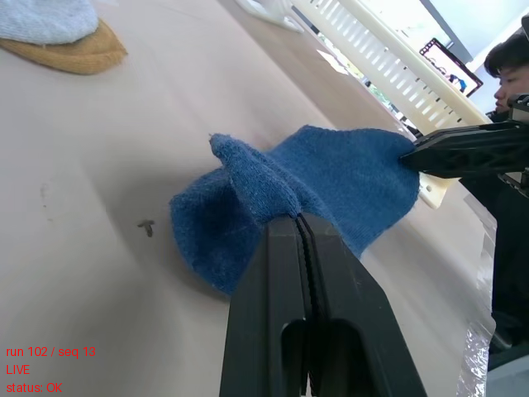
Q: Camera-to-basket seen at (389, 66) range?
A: about 12.9 inches
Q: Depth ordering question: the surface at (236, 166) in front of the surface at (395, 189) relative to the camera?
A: yes
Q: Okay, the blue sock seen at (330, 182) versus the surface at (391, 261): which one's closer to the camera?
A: the blue sock seen at (330, 182)
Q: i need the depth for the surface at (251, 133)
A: about 9.4 inches
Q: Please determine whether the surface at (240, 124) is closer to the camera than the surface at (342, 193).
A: no
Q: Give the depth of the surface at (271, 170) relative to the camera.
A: about 4.3 inches
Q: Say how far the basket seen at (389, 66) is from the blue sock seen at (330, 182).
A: about 8.1 inches
